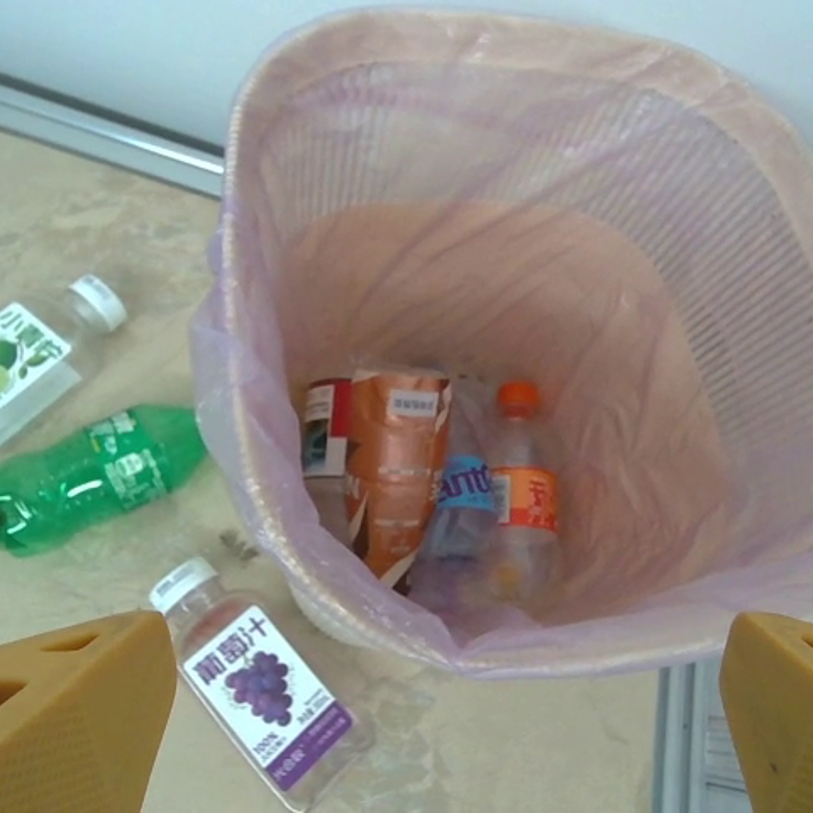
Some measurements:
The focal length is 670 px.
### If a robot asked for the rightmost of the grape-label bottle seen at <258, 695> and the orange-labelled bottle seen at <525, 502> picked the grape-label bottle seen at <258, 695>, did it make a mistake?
yes

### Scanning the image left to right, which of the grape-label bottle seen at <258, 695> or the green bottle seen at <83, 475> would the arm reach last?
the grape-label bottle

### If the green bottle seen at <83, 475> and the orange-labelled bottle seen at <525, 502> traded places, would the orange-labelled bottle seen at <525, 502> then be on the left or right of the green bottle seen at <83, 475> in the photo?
left

